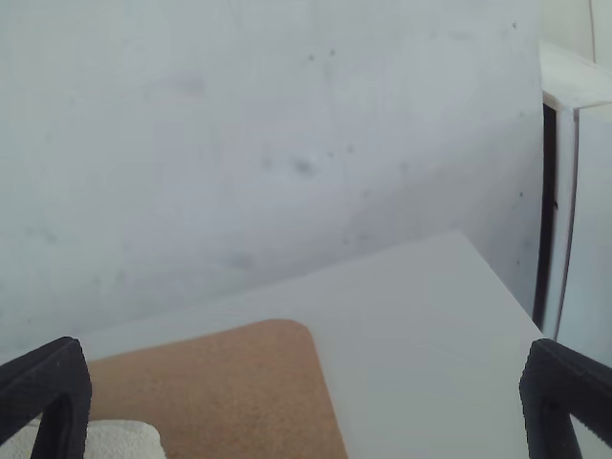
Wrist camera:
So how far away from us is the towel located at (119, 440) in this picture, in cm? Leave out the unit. 34.5
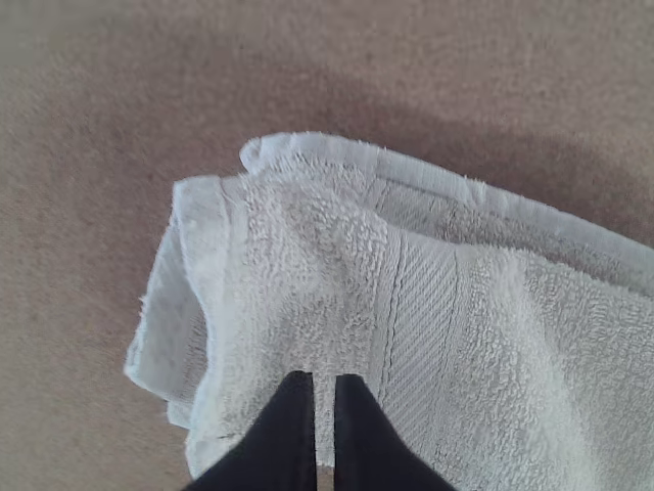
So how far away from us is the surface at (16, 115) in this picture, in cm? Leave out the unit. 22.1
